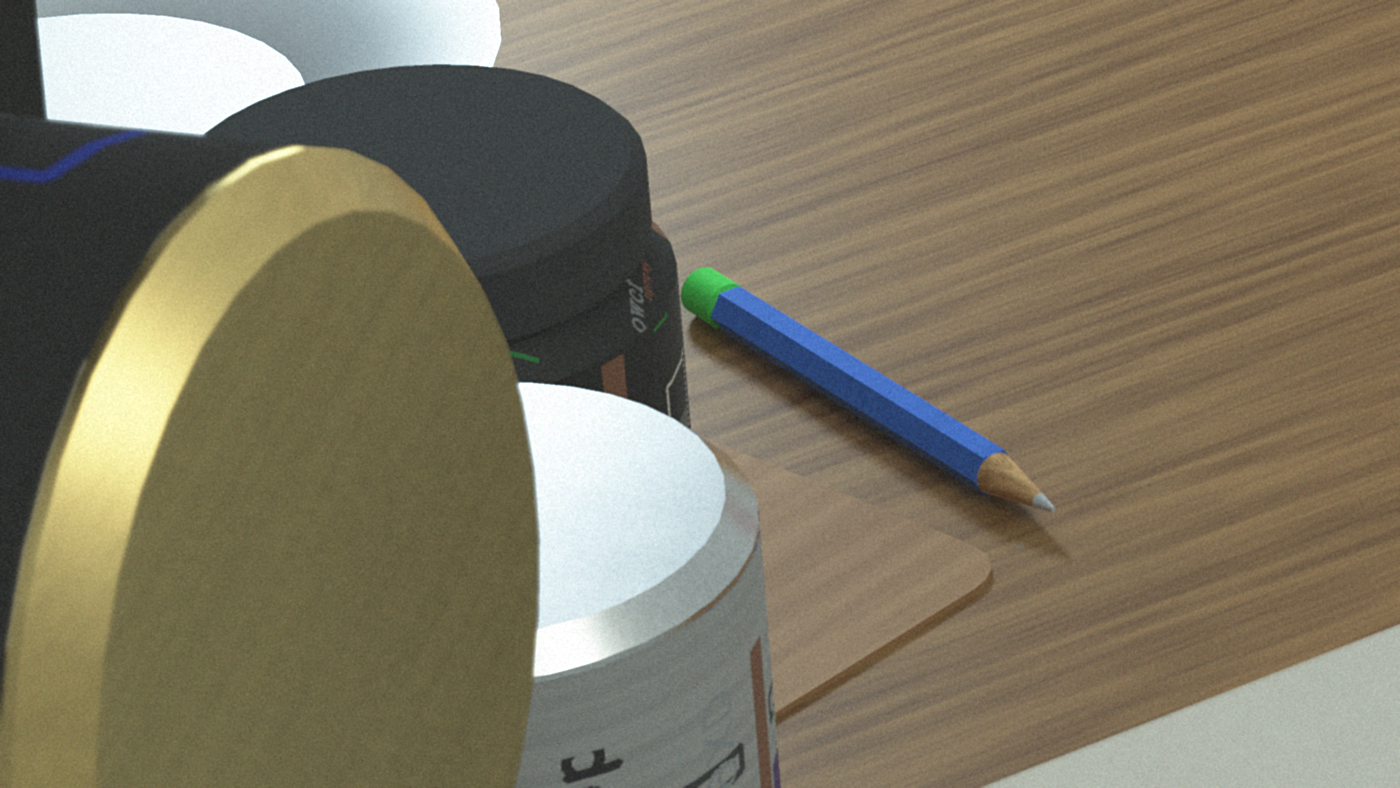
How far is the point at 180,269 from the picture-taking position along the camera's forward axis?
16.42 inches

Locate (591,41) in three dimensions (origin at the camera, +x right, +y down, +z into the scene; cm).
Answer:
(-2.0, -6.6, 116.7)

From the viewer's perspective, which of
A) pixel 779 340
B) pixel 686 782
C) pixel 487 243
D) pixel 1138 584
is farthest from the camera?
pixel 779 340

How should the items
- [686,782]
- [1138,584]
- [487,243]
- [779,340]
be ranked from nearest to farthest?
[686,782] → [487,243] → [1138,584] → [779,340]

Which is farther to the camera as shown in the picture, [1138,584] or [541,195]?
[1138,584]

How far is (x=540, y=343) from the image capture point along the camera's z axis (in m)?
0.881

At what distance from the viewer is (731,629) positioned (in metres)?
0.779

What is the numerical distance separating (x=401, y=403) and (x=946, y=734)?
505 mm

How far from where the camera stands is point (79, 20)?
3.870 ft

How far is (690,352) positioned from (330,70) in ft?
0.409

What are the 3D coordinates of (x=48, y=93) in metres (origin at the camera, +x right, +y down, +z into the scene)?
(-0.121, -0.056, 1.152)

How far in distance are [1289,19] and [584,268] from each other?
0.304 meters

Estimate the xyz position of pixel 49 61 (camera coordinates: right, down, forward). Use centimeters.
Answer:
(-12.2, -6.2, 116.5)

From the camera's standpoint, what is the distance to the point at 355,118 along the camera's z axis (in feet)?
2.998

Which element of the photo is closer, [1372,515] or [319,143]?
[319,143]

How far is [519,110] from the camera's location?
0.912m

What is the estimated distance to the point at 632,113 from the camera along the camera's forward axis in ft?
3.734

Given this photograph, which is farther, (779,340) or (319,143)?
(779,340)

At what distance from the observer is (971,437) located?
1.006 metres

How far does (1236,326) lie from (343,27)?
0.198m

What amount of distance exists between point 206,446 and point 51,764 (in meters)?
0.025

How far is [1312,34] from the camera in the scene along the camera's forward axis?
3.761 ft

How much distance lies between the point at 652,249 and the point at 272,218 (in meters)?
0.482
